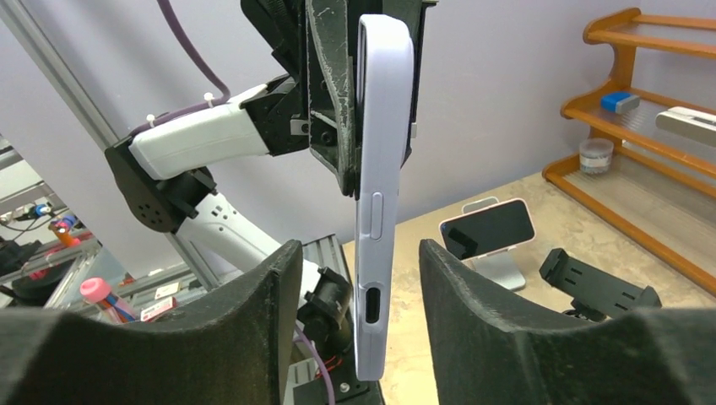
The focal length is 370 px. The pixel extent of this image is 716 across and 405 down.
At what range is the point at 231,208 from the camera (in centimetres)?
49.8

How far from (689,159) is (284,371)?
64.7 centimetres

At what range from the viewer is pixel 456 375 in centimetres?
8.5

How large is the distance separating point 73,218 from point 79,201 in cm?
47.2

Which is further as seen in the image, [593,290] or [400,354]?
[400,354]

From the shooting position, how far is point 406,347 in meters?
0.584

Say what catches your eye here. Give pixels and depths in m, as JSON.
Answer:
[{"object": "black clamp", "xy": [595, 287], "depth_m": 0.264}, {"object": "phone", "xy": [490, 232], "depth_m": 0.605}]

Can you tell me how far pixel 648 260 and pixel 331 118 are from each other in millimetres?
620

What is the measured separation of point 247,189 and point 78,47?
1.160ft

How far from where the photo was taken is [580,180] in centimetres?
77.8

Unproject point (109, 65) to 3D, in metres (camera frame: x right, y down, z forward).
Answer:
(-0.421, -0.236, 0.596)

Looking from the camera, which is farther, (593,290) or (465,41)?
(465,41)

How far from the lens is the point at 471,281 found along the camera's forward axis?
0.097m

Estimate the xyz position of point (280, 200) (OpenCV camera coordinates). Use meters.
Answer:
(-0.180, -0.018, 0.784)

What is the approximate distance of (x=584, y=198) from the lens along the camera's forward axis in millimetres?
710

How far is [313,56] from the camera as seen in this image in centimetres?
20.5

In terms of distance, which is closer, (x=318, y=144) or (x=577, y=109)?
(x=318, y=144)

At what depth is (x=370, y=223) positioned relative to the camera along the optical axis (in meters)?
0.121
